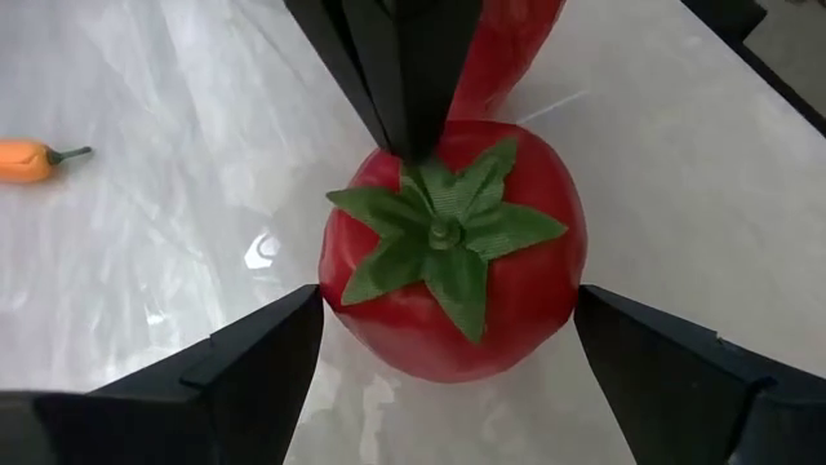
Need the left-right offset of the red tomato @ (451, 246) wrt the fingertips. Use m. 0.003 meters to the left.
